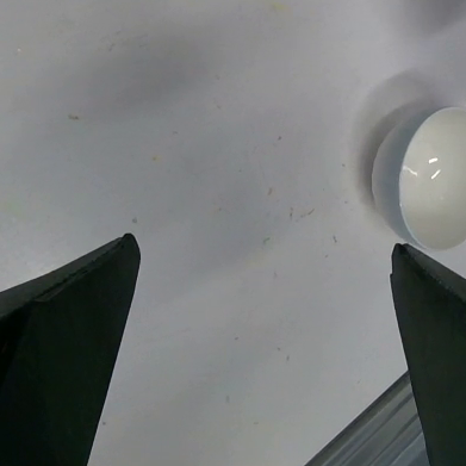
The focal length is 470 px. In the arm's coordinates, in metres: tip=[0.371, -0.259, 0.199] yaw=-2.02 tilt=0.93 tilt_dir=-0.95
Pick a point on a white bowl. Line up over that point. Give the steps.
White bowl: at (433, 175)
Going straight down, the gripper lands at: (124, 197)
Offset right in the image ≈ 0.269 m
Offset up in the image ≈ 0.008 m
Image right, in the arm's axes = (cos(yaw), sin(yaw)) = (cos(-2.02), sin(-2.02)) = (-0.434, -0.901)
Image up, in the arm's axes = (-sin(yaw), cos(yaw)) = (0.901, -0.434)
Move = offset right · image right + offset up · image up = 0.269 · (-0.434, -0.901) + 0.008 · (0.901, -0.434) = (-0.110, -0.246) m
Target = tip + move = (0.371, -0.259) + (-0.110, -0.246) = (0.261, -0.505) m
Distance to move = √((-0.110)² + (-0.246)²) = 0.269 m
Already lined up (within 0.02 m)? 0.269 ≥ 0.02, so no
